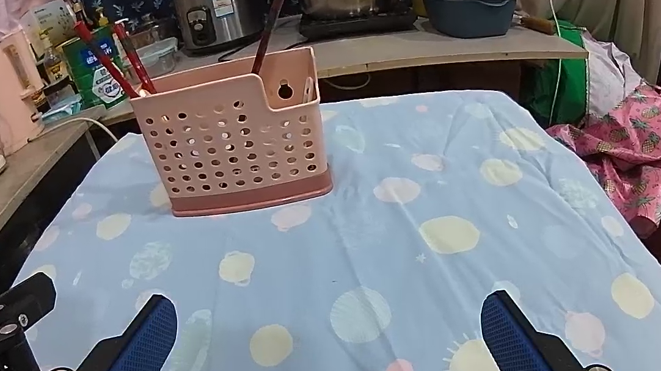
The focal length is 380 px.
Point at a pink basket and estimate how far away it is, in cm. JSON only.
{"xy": [234, 139], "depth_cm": 35.3}
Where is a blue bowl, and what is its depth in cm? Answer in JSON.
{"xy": [465, 18], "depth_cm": 70.9}
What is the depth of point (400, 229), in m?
0.338
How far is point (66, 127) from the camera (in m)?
0.638
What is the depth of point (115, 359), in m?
0.067
